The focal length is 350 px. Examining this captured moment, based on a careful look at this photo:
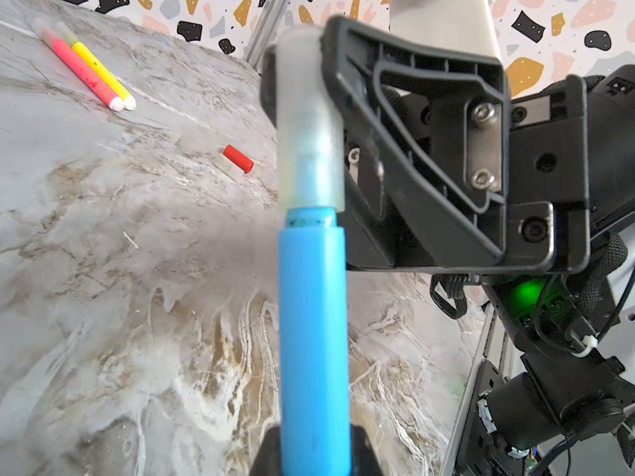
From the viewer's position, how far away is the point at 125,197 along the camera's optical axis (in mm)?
312

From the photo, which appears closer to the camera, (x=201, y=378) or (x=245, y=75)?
(x=201, y=378)

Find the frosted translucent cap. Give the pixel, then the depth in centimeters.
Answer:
(307, 126), 7.5 centimeters

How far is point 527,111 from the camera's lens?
0.416ft

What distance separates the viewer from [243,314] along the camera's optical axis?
0.299 meters

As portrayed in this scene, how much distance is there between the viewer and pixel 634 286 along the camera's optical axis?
0.695ft

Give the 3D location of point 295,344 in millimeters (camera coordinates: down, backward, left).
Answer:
(20, -68, 4)

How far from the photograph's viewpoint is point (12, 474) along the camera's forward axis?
0.158m

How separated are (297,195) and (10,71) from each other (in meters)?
0.413

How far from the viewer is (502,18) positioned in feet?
1.974

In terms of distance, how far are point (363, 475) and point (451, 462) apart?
322 millimetres

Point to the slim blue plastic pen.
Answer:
[312,335]

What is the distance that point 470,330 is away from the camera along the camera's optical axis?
53.4cm

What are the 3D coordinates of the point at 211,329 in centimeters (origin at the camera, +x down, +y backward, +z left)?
(6.8, -27.0, 8.3)

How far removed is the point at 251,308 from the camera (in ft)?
1.012

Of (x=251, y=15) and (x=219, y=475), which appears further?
(x=251, y=15)

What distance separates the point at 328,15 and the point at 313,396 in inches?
32.56

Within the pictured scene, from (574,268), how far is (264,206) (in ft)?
1.160

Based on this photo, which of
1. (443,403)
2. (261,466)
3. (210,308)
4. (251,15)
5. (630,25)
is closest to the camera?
(261,466)
